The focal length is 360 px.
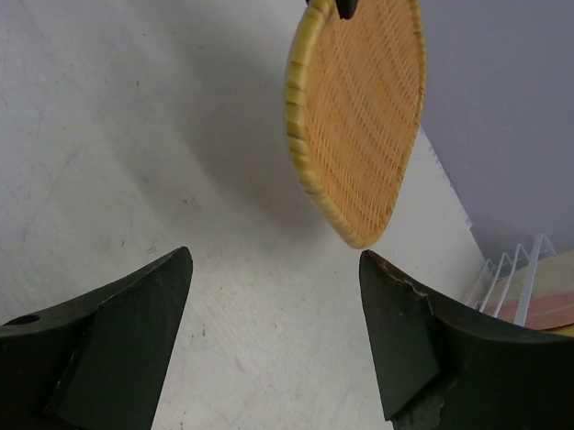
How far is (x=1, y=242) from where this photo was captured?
7.29 inches

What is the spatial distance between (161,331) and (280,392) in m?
0.187

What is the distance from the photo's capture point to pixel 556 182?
562 mm

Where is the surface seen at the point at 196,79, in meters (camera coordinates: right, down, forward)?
(-0.077, -0.116, 0.306)

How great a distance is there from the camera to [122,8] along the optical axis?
0.905 ft

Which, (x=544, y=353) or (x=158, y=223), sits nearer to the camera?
(x=544, y=353)

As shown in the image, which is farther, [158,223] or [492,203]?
[492,203]

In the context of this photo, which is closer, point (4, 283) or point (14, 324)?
point (14, 324)

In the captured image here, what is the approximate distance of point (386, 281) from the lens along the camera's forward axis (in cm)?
11.1

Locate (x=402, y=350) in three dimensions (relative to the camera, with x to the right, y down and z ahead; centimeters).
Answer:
(3.1, 3.6, 9.5)

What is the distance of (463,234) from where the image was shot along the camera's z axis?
1.960ft

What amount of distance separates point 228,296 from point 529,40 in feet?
1.781

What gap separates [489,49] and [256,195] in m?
0.455

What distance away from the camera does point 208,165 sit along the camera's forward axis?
288mm

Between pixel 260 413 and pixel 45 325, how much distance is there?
224 millimetres

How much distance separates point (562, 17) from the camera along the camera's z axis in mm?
471

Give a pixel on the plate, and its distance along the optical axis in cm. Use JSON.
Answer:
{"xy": [362, 111], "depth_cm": 24.5}

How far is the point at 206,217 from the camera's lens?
273mm
